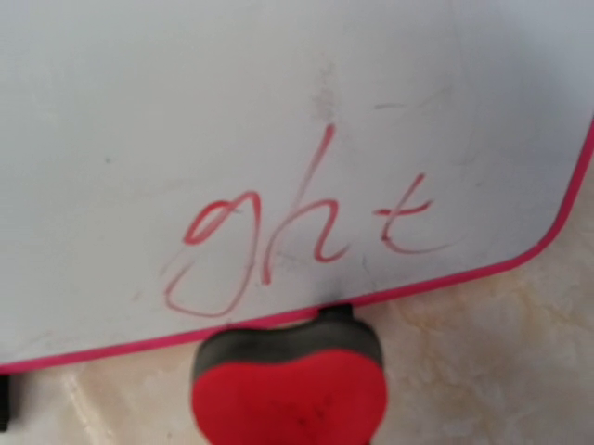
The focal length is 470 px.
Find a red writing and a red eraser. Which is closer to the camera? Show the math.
Red writing: at (306, 232), depth ≈ 15.8 cm
Red eraser: at (290, 389), depth ≈ 7.8 cm
Compare the depths: 7.8 < 15.8
Closer to the camera: red eraser
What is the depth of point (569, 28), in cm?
12.8
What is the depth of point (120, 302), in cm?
16.1
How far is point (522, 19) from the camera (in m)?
0.12
